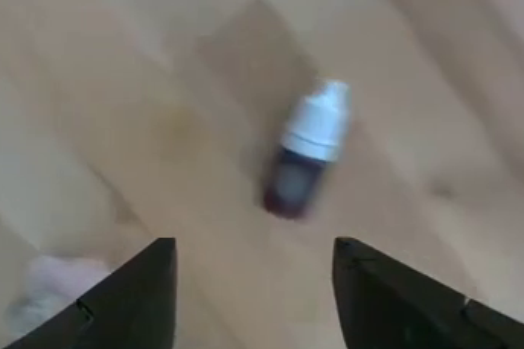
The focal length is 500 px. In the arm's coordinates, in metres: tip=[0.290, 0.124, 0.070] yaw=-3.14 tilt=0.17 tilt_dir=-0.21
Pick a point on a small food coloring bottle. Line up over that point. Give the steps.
Small food coloring bottle: pixel (302, 151)
Going straight down, the gripper lands at: (278, 176)
Error right in the picture ~ 0.007 m
Error up in the picture ~ 0.009 m
Picture right, in the arm's axes = (cos(yaw), sin(yaw)) = (cos(-3.14), sin(-3.14)) = (-1.000, -0.002)
Picture up, in the arm's axes = (-sin(yaw), cos(yaw)) = (0.002, -1.000)
Move = error right * picture right + error up * picture up = 0.007 * (-1.000, -0.002) + 0.009 * (0.002, -1.000) = (-0.007, -0.009) m
Target = tip + move = (0.290, 0.124) + (-0.007, -0.009) = (0.283, 0.115) m
Distance to move = sqrt((-0.007)**2 + (-0.009)**2) = 0.011 m
Already lined up (within 0.02 m)? 0.011 < 0.02, so yes
